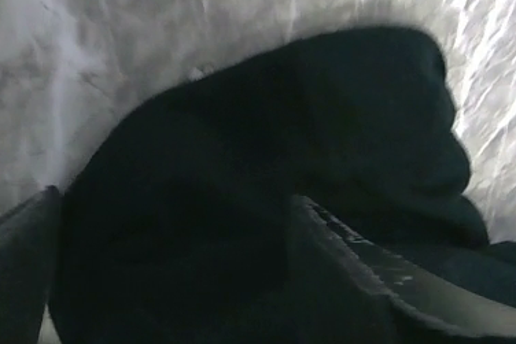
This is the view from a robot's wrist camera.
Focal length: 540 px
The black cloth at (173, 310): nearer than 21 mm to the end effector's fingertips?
No
